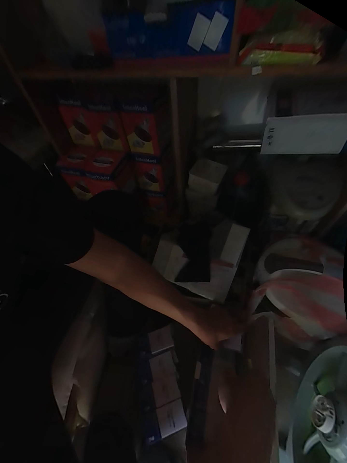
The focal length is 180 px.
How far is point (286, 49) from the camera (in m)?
0.31
